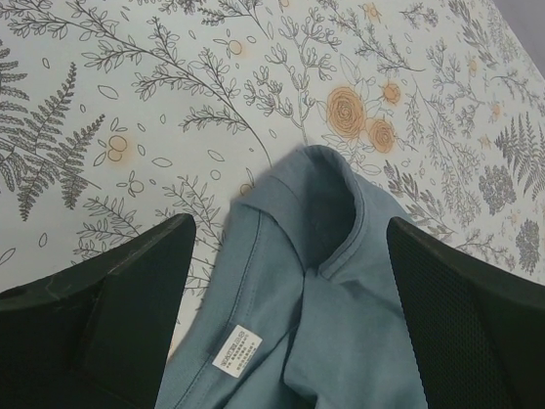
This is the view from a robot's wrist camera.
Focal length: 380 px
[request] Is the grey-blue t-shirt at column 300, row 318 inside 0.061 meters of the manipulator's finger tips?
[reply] No
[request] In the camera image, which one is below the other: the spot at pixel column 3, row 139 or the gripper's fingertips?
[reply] The gripper's fingertips
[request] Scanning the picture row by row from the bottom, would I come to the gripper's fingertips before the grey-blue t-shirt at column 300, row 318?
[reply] No
